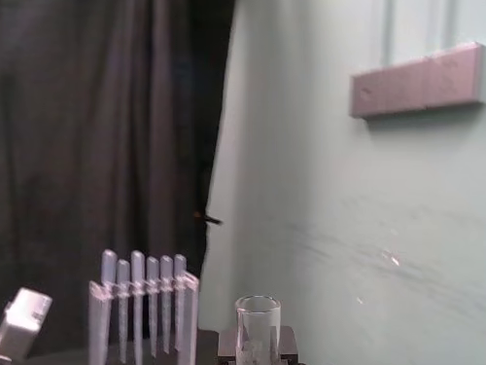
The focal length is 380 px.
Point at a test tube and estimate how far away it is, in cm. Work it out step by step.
Pixel: (259, 364)
Edge pixels: (236, 357), (279, 356)
Size in pixels = sqrt((279 - 236)**2 + (357 - 356)**2) = 43 px
True size ~ 1.7 cm
Distance = focal length * true size / size in pixels = 380 * 1.7 / 43 = 15.0 cm
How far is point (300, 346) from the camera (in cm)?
103.9
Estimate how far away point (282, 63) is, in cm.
109.9
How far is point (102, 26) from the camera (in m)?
1.114
